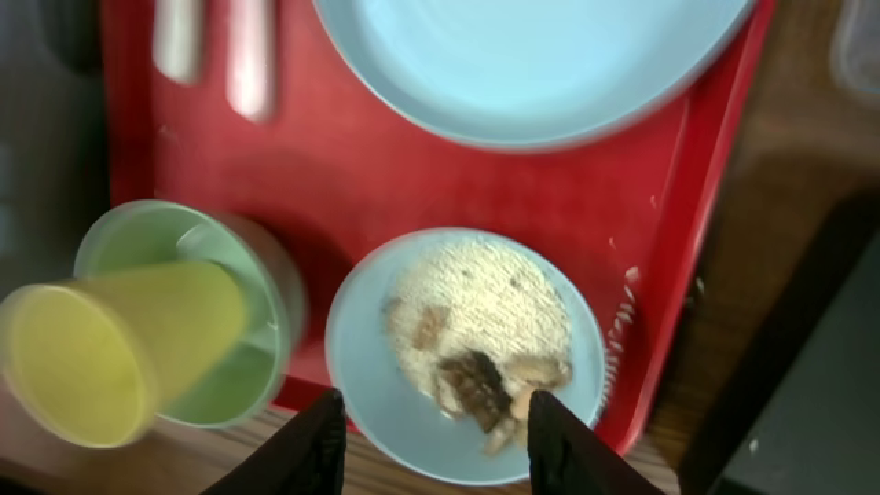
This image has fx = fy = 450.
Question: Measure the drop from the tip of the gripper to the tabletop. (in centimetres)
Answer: The drop is 13.7 centimetres.

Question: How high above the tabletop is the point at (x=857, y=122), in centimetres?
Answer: It's 0.0 centimetres up.

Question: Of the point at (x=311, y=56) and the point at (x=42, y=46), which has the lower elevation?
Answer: It's the point at (x=311, y=56).

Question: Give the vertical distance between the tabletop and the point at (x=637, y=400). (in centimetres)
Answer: Its height is 1.7 centimetres.

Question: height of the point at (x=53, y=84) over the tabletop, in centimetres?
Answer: It's 3.1 centimetres up.

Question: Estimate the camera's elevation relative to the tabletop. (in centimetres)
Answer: It's 21.9 centimetres up.

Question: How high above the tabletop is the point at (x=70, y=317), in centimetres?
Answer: It's 7.7 centimetres up.

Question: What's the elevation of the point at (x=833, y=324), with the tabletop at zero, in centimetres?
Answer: Its height is 4.1 centimetres.

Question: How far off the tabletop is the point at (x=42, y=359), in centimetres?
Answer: Its height is 7.8 centimetres.

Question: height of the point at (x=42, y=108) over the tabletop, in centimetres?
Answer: Its height is 3.6 centimetres.

